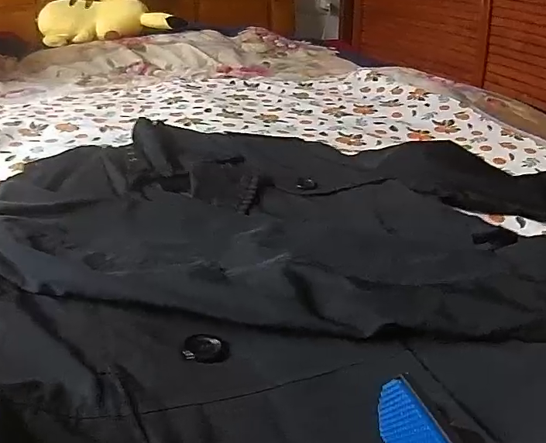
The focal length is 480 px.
[request] how about the spot at pixel (401, 410), is it farther than 15 cm from the camera
[reply] Nope
[request] how about the spot at pixel (203, 411), is it farther than 60 cm from the camera
[reply] Nope
[request] how about the spot at pixel (242, 327), is it farther than 18 cm from the camera
[reply] Yep
[request] how about the spot at pixel (195, 419), is it farther than 60 cm from the camera
[reply] Nope
